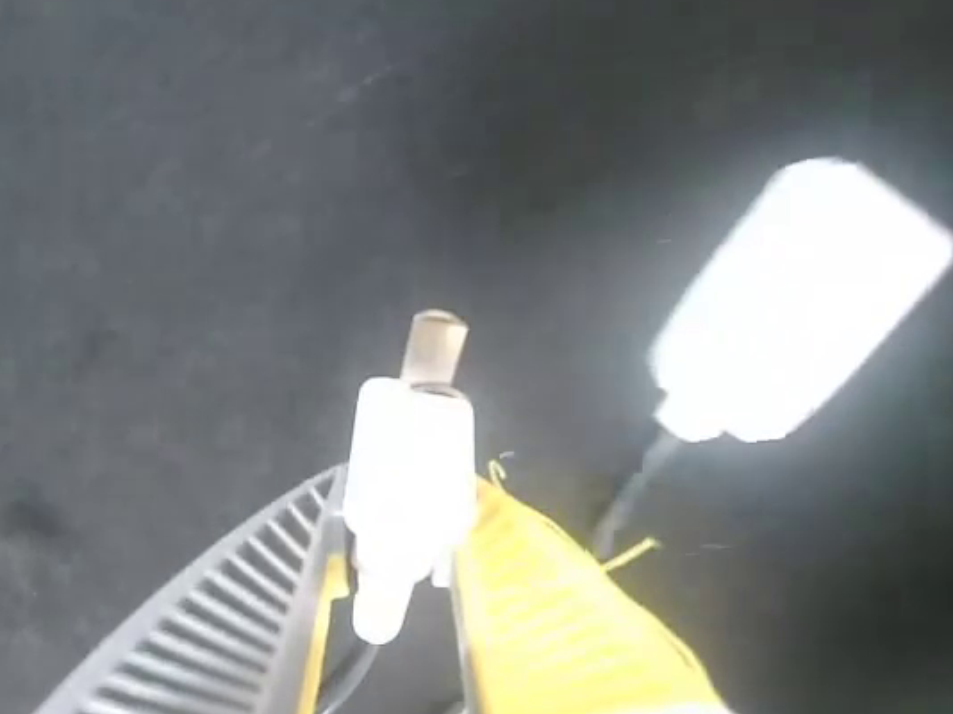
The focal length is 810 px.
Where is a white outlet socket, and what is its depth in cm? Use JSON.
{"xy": [802, 298], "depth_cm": 15.1}
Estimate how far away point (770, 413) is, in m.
0.158
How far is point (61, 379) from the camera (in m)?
0.188
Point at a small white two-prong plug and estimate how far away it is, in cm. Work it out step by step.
Position in the image: (411, 452)
Endpoints: (346, 473), (475, 480)
Apparent span = √((475 - 346)² + (480 - 473)²) = 129 px
Physical span ≈ 1.8 cm
Distance = focal length · physical span / apparent span = 810 · 1.8 / 129 = 11.3 cm
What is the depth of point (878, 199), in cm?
14.4
